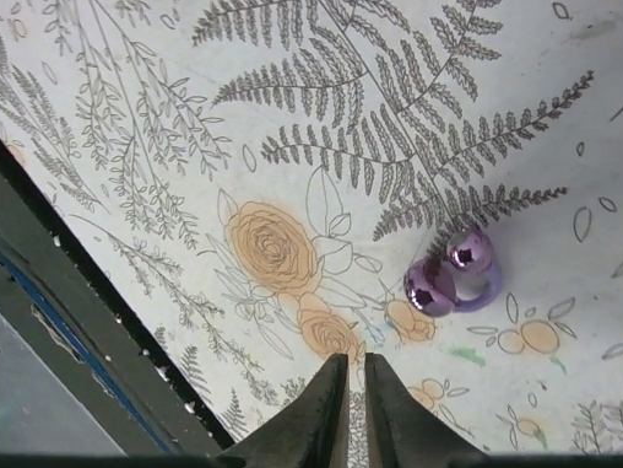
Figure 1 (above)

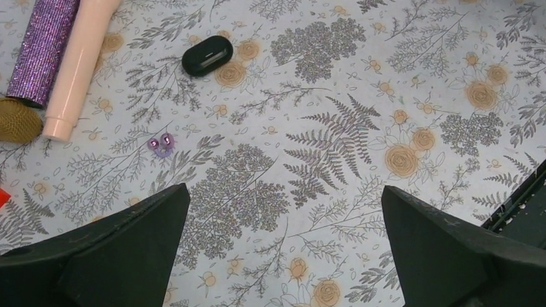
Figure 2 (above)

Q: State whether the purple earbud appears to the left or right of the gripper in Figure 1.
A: right
